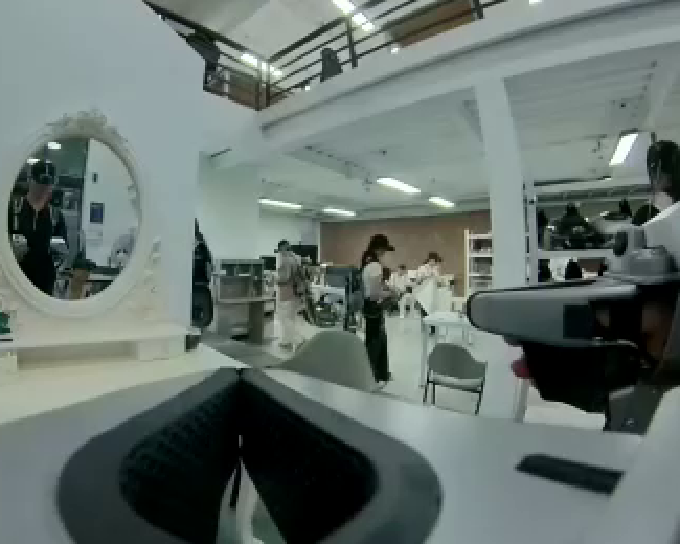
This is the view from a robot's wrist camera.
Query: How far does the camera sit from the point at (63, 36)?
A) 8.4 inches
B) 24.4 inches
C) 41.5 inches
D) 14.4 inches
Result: B
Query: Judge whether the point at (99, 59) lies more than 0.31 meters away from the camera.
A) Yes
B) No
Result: A
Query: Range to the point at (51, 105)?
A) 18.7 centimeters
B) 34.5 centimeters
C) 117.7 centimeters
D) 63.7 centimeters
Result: D
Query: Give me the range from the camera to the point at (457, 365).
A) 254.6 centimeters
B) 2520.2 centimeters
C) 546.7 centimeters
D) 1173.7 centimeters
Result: A
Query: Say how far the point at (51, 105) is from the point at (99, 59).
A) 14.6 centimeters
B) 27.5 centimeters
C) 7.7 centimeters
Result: B
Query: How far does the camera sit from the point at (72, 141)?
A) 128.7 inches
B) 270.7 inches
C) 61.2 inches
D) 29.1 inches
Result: D
